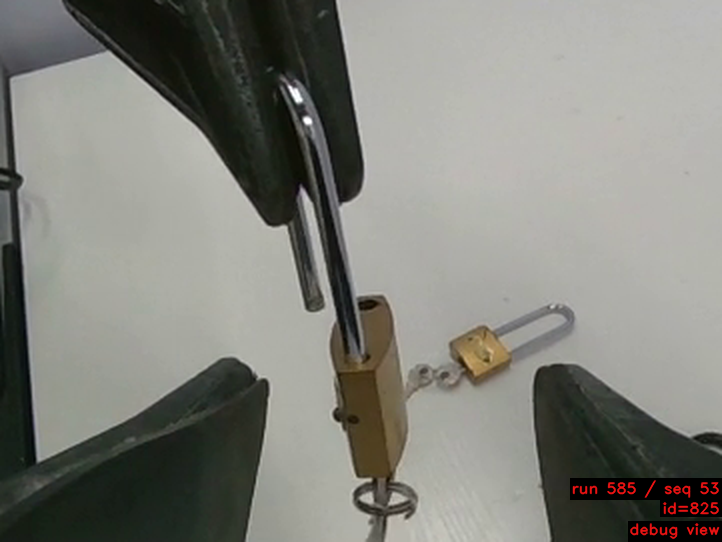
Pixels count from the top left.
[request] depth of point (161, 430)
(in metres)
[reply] 0.103 m, roughly.
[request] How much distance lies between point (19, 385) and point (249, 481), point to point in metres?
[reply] Around 0.413 m, point to point.
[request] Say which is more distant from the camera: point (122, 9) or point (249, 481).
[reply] The farther one is point (122, 9).
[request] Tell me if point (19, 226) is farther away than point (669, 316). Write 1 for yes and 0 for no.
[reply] 1
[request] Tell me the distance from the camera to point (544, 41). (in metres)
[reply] 0.681 m.
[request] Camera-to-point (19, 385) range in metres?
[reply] I'd say 0.503 m.
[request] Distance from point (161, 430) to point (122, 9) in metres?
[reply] It comes to 0.098 m.
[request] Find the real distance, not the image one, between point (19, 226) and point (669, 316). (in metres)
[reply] They're about 0.469 m apart.
